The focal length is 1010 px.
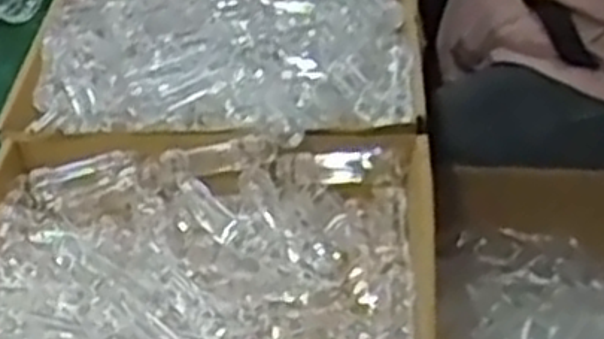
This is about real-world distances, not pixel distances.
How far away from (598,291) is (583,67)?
0.709 ft

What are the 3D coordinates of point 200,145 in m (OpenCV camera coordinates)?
(-0.074, -0.017, 0.738)

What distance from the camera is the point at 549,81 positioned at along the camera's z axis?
0.99 meters

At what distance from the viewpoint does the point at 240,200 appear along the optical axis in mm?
708

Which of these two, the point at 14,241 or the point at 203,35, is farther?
the point at 203,35

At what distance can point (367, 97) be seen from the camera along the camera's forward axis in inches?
29.10

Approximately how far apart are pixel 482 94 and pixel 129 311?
0.56 m

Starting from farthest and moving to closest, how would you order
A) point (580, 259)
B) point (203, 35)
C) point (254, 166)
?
point (580, 259), point (203, 35), point (254, 166)

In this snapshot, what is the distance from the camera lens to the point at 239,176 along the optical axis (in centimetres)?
71.9

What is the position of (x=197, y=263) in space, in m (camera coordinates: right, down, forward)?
(-0.067, 0.060, 0.647)

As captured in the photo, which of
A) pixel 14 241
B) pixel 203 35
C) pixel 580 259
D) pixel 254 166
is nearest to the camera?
pixel 14 241

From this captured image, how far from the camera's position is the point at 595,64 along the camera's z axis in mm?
979

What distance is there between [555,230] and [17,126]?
18.40 inches

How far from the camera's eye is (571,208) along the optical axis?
89.4cm

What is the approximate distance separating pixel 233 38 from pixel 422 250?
0.26 meters

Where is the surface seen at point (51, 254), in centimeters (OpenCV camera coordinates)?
(-16.0, 5.4, 63.1)

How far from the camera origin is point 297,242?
0.66m

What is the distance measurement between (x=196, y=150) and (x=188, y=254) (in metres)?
0.11

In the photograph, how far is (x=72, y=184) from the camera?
2.409ft

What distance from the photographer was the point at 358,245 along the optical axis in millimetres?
668

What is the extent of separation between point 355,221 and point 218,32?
0.700 feet

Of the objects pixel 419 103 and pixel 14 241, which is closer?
pixel 14 241

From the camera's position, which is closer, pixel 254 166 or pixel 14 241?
pixel 14 241
